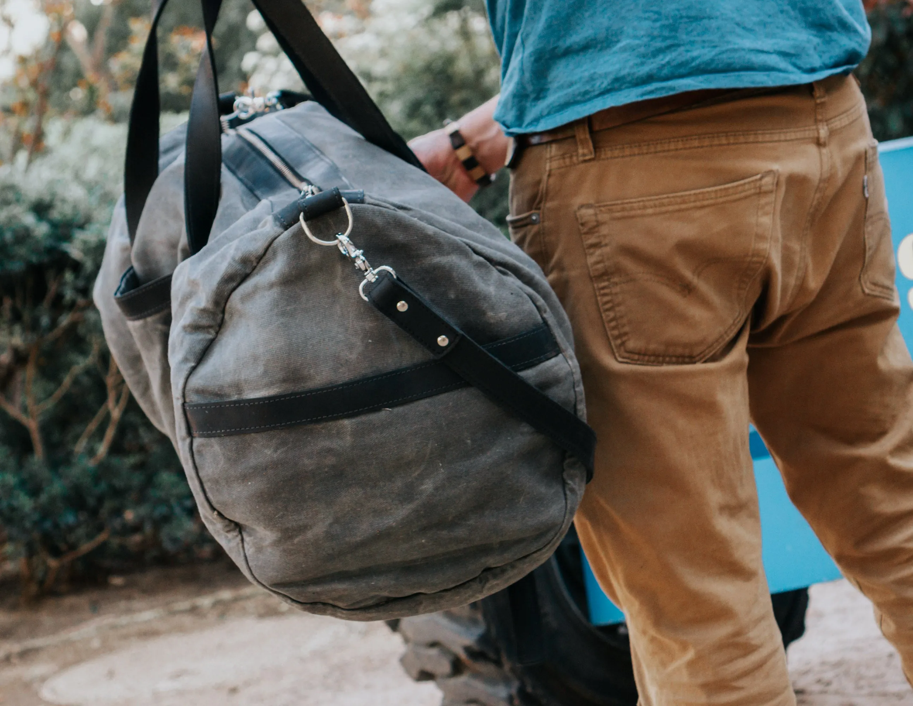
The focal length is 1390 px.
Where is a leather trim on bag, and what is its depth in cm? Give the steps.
Location: (359, 393)
Opposite edges: (192, 428), (556, 346)
Size in the image = √((556 − 192)² + (428 − 346)²) = 373 px
Actual size ≈ 30.8 cm
Distance = focal length × actual size ÷ size in the image = 1390 × 30.8 ÷ 373 = 114.8 cm
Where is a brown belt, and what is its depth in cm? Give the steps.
Location: (662, 107)
Opposite edges: (514, 140), (843, 74)
Size in the image = √((843 − 514)² + (140 − 74)²) = 336 px
Actual size ≈ 30.5 cm
Distance = focal length × actual size ÷ size in the image = 1390 × 30.5 ÷ 336 = 126.2 cm
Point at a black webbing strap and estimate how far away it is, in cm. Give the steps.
Location: (482, 369)
Opposite edges: (374, 285), (592, 453)
Size in the image = √((592 − 374)² + (453 − 285)²) = 275 px
Actual size ≈ 23.0 cm
Distance = focal length × actual size ÷ size in the image = 1390 × 23.0 ÷ 275 = 116.3 cm
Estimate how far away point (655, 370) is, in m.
1.279
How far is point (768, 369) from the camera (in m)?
1.423
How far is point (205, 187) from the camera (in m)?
1.258
